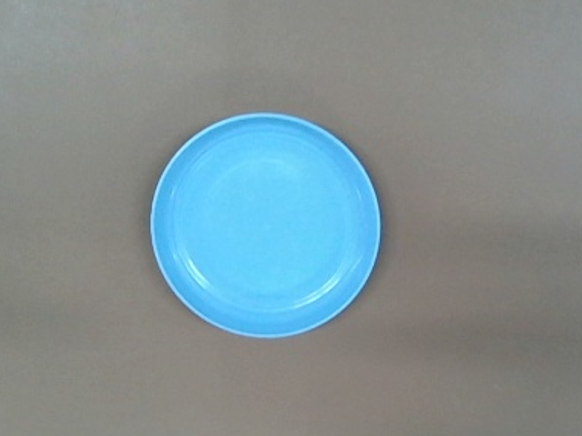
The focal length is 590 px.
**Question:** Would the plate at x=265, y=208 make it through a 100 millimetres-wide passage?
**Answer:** No.

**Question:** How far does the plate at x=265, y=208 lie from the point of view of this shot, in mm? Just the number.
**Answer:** 519

